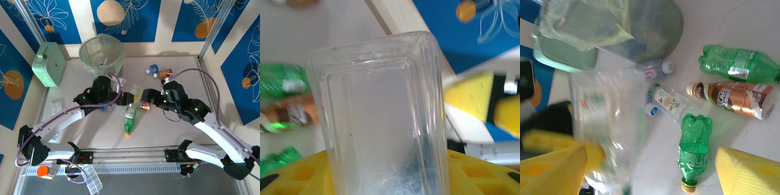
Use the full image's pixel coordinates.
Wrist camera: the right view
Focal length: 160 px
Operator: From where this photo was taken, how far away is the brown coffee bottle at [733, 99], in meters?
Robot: 0.275
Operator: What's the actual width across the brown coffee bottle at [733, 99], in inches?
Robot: 2.1
